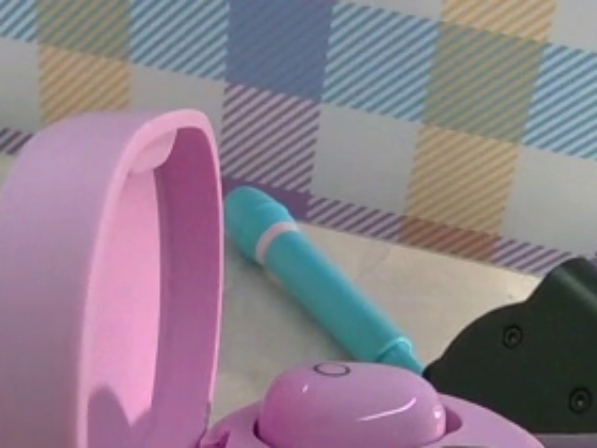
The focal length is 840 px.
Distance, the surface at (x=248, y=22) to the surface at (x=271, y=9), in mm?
approx. 24 mm
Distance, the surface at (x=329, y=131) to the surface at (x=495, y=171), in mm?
approx. 150 mm
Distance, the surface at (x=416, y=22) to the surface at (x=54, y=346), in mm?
approx. 666 mm
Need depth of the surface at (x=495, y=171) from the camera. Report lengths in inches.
approx. 28.4 in
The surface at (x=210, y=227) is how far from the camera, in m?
approx. 0.102 m
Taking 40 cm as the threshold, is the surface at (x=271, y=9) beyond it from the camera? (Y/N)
Y
